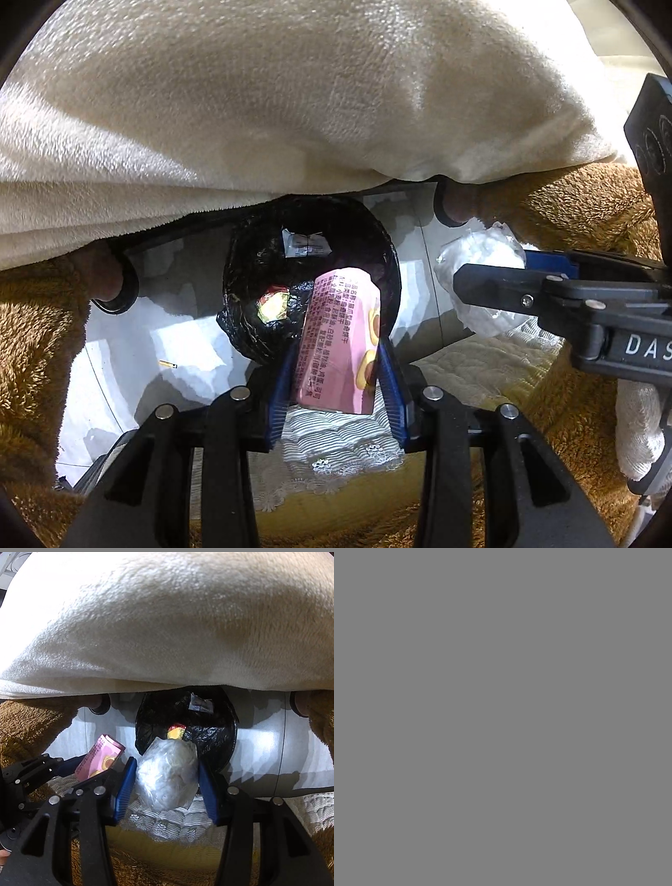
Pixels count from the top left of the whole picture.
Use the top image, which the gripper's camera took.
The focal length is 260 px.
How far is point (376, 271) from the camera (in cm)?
39.7
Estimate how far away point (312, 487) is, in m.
0.188
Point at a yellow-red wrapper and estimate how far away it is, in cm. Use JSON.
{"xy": [273, 304], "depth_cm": 41.9}
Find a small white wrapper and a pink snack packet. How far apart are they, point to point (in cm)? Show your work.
Small white wrapper: at (304, 244), depth ~ 43.4 cm
Pink snack packet: at (341, 342), depth ~ 10.0 cm
Difference in the image plane ~ 10.3 cm
Depth difference = 43.4 - 10.0 = 33.4 cm
Distance = sqrt(difference in the image plane**2 + depth difference**2) = sqrt(10.3**2 + 33.4**2) = 35.0 cm
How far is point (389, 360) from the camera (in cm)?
9.8
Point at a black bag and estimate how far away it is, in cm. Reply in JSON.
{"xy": [252, 296], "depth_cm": 40.8}
